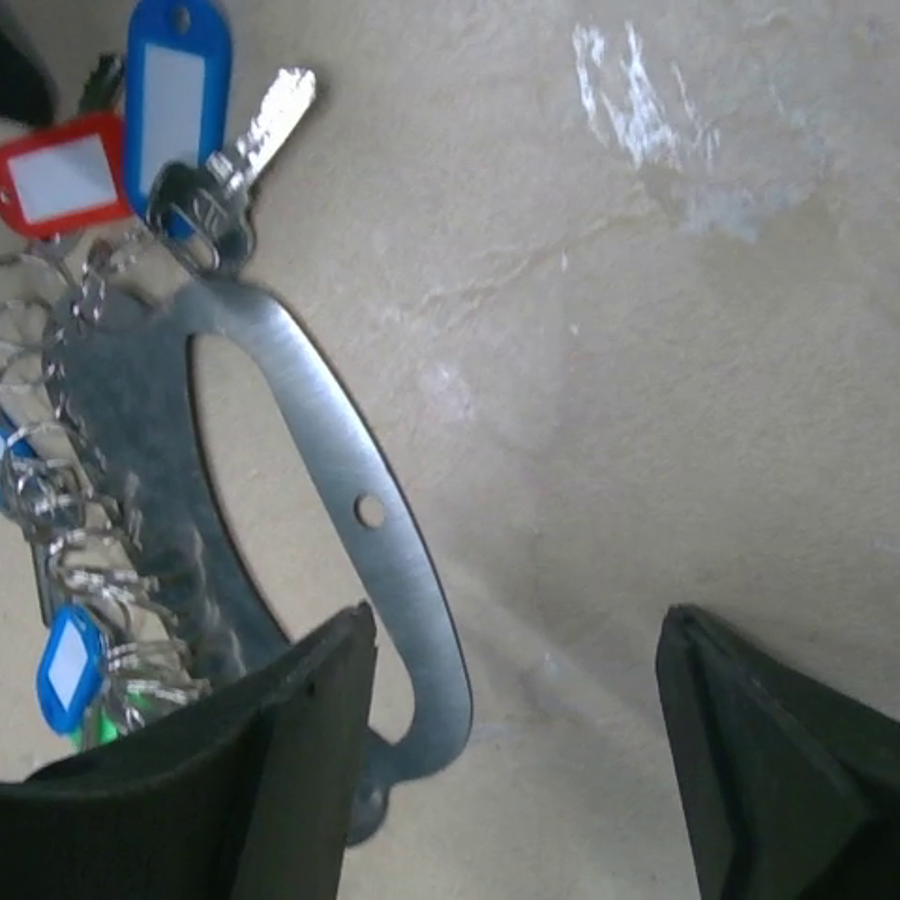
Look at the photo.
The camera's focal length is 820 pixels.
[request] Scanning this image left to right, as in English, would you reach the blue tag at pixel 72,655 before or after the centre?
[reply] before
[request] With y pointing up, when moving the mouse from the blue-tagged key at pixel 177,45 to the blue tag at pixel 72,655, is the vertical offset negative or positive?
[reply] negative
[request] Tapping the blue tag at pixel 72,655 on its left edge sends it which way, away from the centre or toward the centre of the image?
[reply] toward the centre
